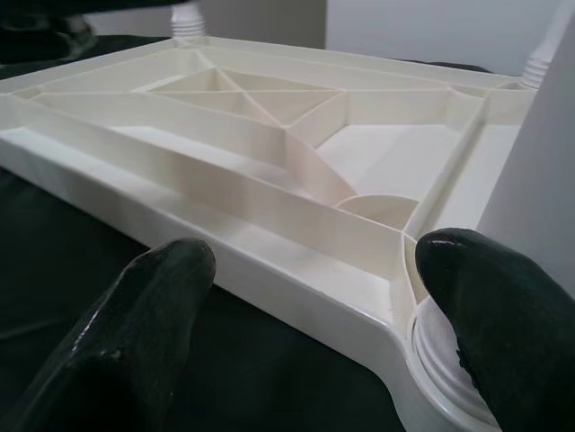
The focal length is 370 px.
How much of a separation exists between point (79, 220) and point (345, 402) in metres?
0.178

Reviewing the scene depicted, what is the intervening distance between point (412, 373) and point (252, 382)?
58 millimetres

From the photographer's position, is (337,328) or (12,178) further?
(12,178)

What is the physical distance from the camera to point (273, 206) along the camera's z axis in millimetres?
170

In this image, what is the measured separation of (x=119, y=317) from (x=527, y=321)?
70 millimetres

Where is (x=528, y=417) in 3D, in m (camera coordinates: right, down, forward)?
(0.040, 0.035, 0.061)

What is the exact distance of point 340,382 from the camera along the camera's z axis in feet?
0.426

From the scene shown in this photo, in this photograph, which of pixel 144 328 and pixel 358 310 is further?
pixel 358 310

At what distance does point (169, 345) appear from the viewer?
0.070 metres

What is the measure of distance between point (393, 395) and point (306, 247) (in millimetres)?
70

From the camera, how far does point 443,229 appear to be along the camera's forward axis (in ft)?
0.302

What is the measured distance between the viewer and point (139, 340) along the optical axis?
6.0cm

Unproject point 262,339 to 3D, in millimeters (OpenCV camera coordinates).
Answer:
(-10, 51, 144)

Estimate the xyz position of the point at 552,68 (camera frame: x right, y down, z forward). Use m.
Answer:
(0.053, -0.029, 0.073)

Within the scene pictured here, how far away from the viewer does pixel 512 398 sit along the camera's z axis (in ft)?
0.212

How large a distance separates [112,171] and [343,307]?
0.566 feet

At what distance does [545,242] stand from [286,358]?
96mm

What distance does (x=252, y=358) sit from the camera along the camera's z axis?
0.448 feet

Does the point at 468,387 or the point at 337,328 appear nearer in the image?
the point at 468,387

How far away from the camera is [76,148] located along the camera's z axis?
25.0cm

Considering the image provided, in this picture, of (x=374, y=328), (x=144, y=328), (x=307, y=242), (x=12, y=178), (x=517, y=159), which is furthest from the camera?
(x=12, y=178)

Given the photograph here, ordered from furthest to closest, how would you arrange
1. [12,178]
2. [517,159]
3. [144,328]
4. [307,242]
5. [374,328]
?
1. [12,178]
2. [307,242]
3. [374,328]
4. [517,159]
5. [144,328]

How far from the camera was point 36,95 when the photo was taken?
0.955ft
